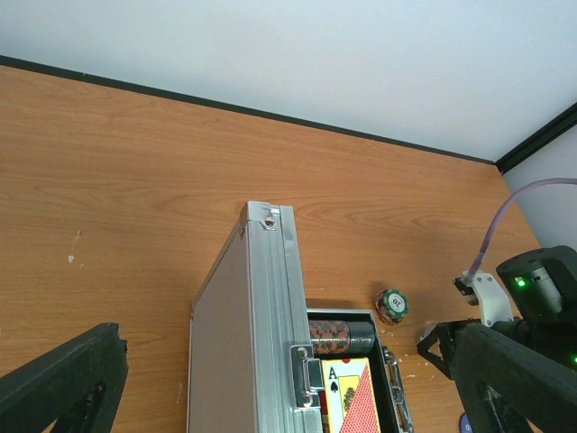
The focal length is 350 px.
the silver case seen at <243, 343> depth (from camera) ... 7.4 in
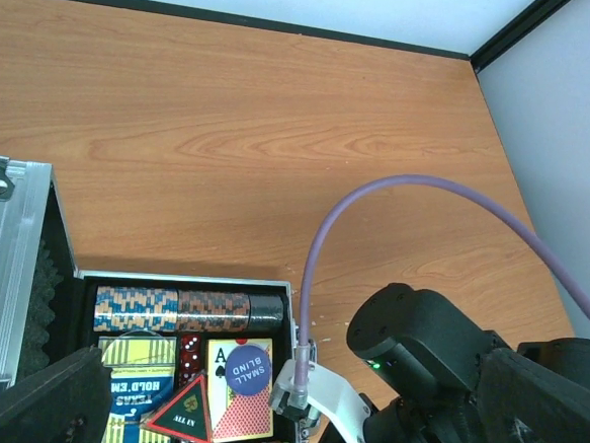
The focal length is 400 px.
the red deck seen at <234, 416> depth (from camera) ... 14.2 in
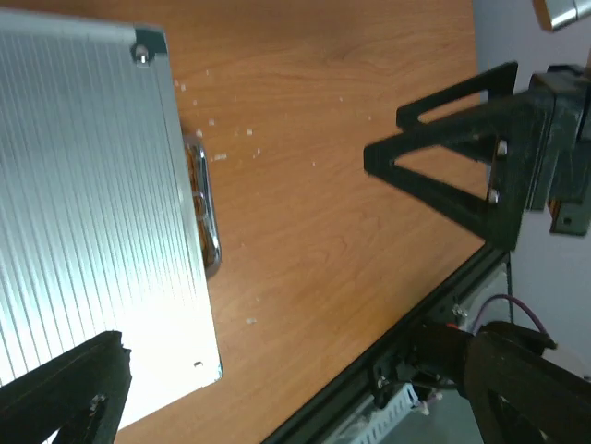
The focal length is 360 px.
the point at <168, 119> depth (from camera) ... 7.7 in
